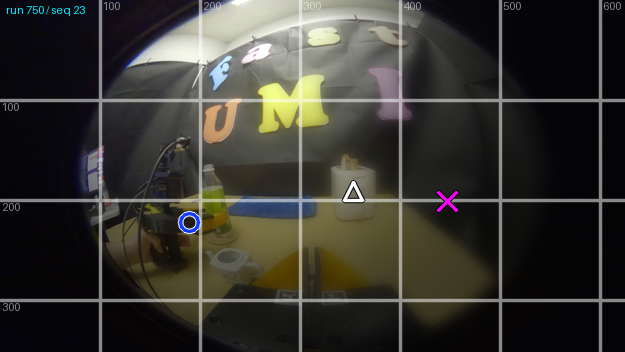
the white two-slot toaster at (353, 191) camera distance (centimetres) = 42.9
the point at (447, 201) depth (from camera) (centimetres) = 49.6
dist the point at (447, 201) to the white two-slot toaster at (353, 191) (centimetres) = 48.7
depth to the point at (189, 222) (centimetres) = 19.6
